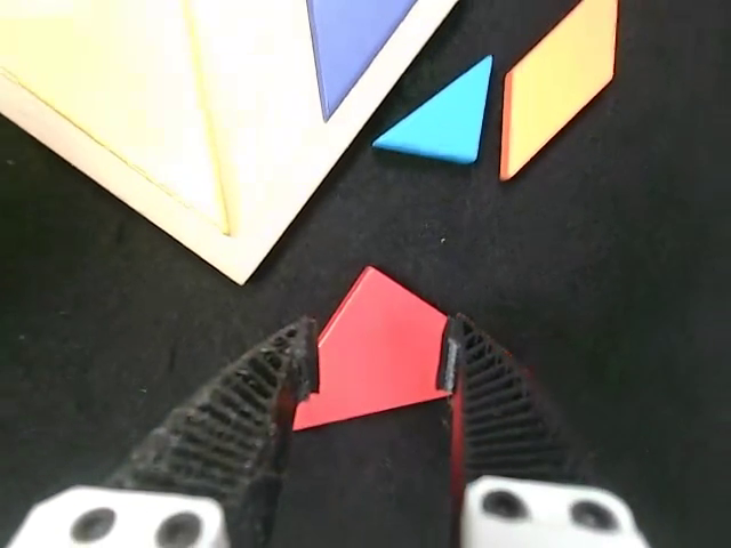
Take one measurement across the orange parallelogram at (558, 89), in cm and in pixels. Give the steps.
Real size: about 2.6 cm
Opposite edges: (525, 56), (580, 111)
Size in pixels = sqrt((580 - 525)^2 + (111 - 56)^2) = 78 px
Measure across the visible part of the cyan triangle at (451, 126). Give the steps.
Real size: about 2.5 cm
Opposite edges: (430, 98), (476, 159)
Size in pixels = sqrt((476 - 430)^2 + (159 - 98)^2) = 76 px
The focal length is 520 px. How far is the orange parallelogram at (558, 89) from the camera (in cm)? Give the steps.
Depth = focal length * real size / size in pixels = 520 * 2.6 / 78 = 17.3 cm
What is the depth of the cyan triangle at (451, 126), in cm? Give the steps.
Depth = focal length * real size / size in pixels = 520 * 2.5 / 76 = 17.1 cm
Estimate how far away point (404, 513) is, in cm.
18.8
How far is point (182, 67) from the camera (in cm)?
16.5
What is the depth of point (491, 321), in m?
0.185
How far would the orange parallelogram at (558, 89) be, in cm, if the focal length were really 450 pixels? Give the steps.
Depth = focal length * real size / size in pixels = 450 * 2.6 / 78 = 15.0 cm
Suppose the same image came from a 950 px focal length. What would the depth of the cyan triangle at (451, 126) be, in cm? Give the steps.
Depth = focal length * real size / size in pixels = 950 * 2.5 / 76 = 31.2 cm
